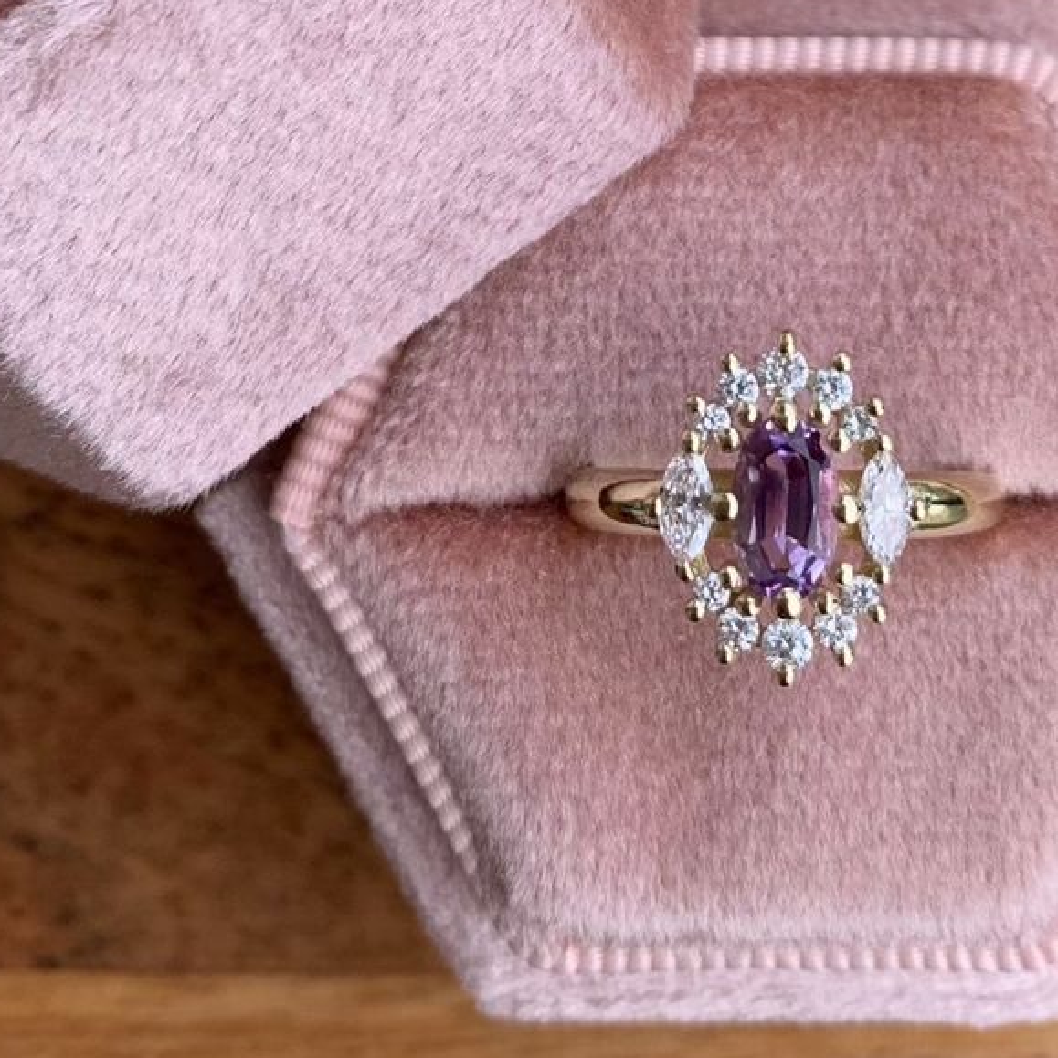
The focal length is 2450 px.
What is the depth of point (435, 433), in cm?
11.8
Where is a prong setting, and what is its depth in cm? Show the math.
Location: (826, 494)
Opposite edges: (790, 327), (790, 687)
Size in the image = 687 - 327 = 360 px
Real size ≈ 1.6 cm
Distance = focal length * real size / size in the image = 2450 * 1.6 / 360 = 10.9 cm
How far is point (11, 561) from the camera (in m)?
0.146
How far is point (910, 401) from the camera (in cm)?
11.6
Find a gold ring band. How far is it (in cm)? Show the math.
Location: (927, 501)
Opposite edges: (569, 501), (1000, 505)
Size in the image = sqrt((1000 - 569)^2 + (505 - 501)^2) = 431 px
Real size ≈ 2.0 cm
Distance = focal length * real size / size in the image = 2450 * 2.0 / 431 = 11.4 cm
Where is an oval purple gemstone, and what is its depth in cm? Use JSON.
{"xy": [786, 508], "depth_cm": 10.7}
